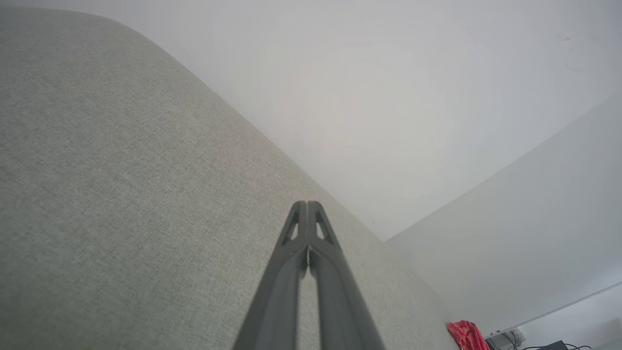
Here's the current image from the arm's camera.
Prompt: Quick one: depth of pixel (427, 99), in centimeters?
Response: 59 centimetres

Prompt: Say which is more distant from the camera: pixel (119, 84) or pixel (172, 189).
Response: pixel (119, 84)

Prompt: Pick the nearer of pixel (327, 146) and pixel (136, 331).
Response: pixel (136, 331)

Prompt: Is the camera more than 40 centimetres away from pixel (569, 106)?
Response: yes

Prompt: What's the distance from my viewpoint to pixel (46, 155), in centimeters?
Response: 18 centimetres

